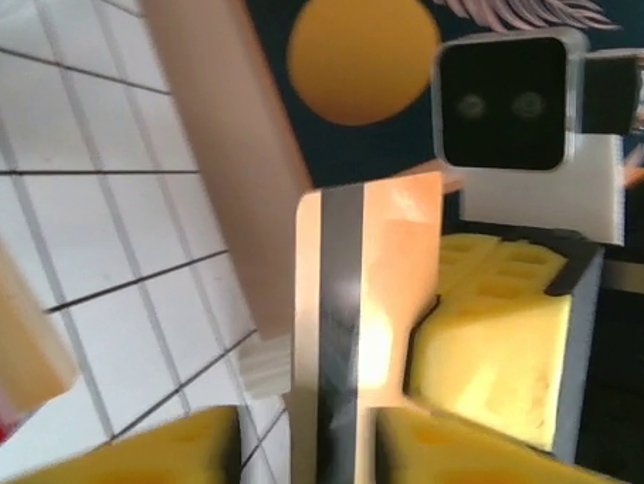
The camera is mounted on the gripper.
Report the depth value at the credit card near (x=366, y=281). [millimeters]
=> 93 millimetres.
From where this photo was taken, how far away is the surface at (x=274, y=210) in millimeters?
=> 717 millimetres.
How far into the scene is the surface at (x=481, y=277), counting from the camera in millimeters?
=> 138 millimetres.
